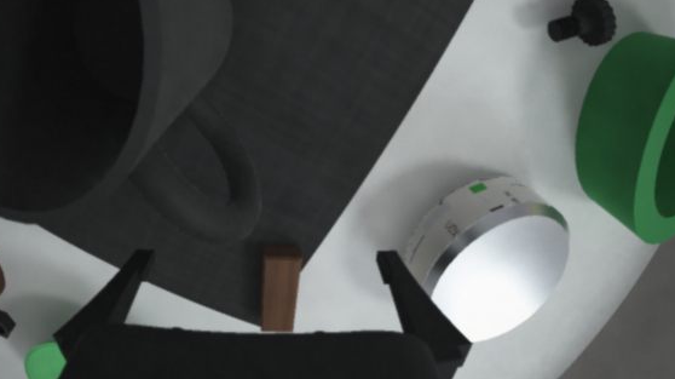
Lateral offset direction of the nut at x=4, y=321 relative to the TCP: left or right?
Should be left.
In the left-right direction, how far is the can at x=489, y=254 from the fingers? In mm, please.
Probably 94 mm to the right.
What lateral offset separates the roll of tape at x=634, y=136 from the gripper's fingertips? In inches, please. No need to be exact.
Around 6 in to the right.
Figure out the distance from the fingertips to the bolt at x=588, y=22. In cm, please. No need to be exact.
17 cm in a straight line.
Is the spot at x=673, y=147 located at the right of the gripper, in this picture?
Yes
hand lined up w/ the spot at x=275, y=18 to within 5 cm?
No
